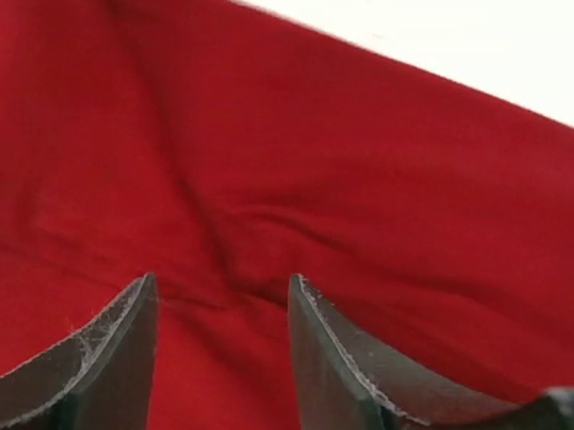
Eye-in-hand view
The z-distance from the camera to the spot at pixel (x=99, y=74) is 28.1 cm.
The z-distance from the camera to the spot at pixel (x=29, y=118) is 27.8 cm.
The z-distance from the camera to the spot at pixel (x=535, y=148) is 26.2 cm.
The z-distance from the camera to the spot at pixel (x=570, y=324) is 24.9 cm.
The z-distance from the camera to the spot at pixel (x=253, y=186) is 26.3 cm.
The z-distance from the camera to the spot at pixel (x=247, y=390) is 24.9 cm.
